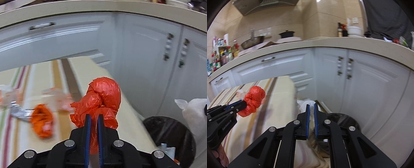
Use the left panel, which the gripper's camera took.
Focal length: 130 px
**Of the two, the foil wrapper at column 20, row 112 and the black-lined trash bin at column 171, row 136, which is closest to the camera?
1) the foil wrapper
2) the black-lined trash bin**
1) the foil wrapper

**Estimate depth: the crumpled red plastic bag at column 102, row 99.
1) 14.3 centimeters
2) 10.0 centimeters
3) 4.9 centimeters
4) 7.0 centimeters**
1) 14.3 centimeters

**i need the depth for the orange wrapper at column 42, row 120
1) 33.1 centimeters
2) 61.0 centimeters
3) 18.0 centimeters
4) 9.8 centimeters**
3) 18.0 centimeters

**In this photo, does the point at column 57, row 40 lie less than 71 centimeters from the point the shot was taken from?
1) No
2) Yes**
2) Yes

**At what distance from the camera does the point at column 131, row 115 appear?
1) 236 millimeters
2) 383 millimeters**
1) 236 millimeters

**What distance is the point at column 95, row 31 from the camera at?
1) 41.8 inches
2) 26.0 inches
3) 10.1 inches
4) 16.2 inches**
2) 26.0 inches

